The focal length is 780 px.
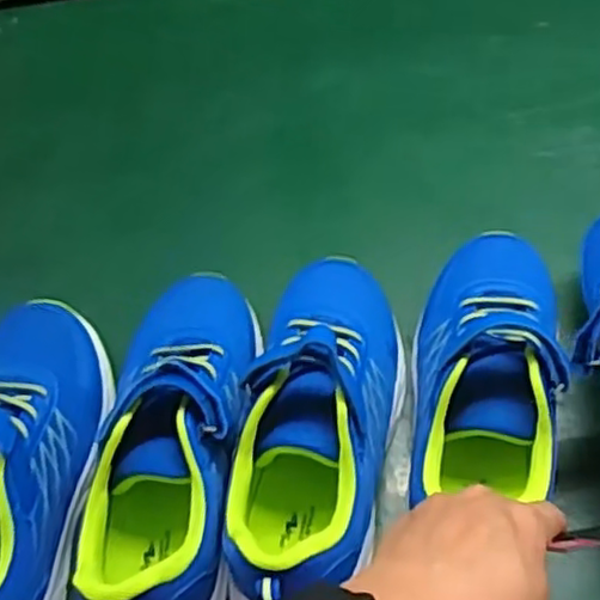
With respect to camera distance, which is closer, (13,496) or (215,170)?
(13,496)

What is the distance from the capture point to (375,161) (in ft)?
2.155

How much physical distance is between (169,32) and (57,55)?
13.3 centimetres

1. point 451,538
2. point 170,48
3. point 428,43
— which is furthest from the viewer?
point 170,48

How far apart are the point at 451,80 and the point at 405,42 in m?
0.072

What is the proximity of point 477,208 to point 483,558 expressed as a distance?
37.4cm

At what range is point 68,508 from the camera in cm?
46.7

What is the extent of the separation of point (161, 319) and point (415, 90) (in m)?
0.333

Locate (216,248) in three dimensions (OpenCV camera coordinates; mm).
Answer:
(-67, -43, 626)

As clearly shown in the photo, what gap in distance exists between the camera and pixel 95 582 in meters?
0.387

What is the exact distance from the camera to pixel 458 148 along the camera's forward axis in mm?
660

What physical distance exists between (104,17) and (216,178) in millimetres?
411

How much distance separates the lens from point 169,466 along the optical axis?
440mm

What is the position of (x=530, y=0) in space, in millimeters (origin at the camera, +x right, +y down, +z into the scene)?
(229, -299, 754)

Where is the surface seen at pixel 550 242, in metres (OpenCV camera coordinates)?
(0.196, -0.046, 0.599)

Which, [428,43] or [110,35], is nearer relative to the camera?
[428,43]

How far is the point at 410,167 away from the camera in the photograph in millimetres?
651

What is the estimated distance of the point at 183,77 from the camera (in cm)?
77.1

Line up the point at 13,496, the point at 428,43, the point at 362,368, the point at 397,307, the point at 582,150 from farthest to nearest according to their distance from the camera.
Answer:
the point at 428,43 > the point at 582,150 > the point at 397,307 > the point at 362,368 > the point at 13,496

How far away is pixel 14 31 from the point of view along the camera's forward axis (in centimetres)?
94.9

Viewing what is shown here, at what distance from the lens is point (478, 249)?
0.531 m

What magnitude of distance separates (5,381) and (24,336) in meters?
0.042
